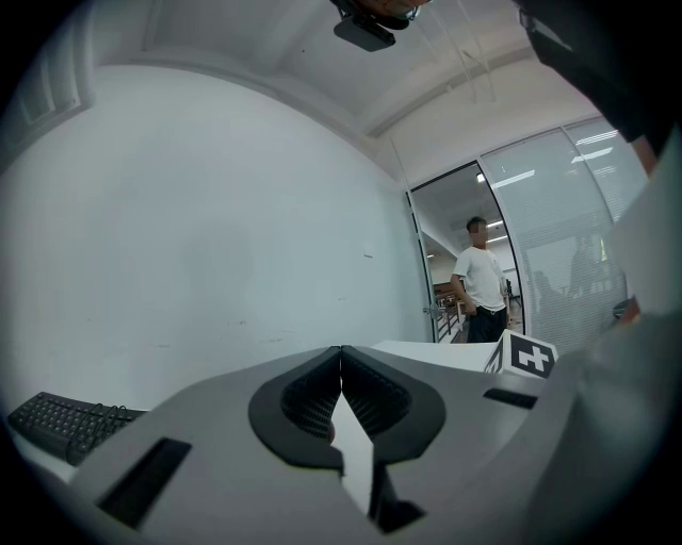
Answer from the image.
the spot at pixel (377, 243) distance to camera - 4 feet
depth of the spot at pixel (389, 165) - 8 feet
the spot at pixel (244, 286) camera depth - 2 feet
